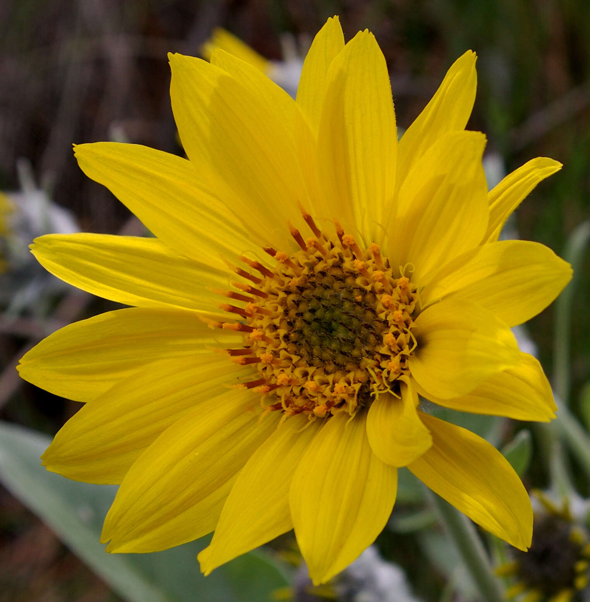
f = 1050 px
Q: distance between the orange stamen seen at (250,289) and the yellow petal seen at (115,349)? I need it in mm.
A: About 19 millimeters.
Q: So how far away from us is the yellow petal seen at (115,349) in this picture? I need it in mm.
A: About 129 millimeters.
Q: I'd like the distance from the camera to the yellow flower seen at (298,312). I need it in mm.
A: About 135 millimeters.
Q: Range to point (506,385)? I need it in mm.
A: About 110 millimeters.
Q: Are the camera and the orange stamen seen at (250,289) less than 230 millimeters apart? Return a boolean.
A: True
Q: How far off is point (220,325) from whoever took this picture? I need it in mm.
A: About 133 millimeters.
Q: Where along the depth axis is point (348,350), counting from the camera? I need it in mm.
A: About 130 millimeters.
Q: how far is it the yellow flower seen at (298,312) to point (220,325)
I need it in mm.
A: About 10 millimeters.
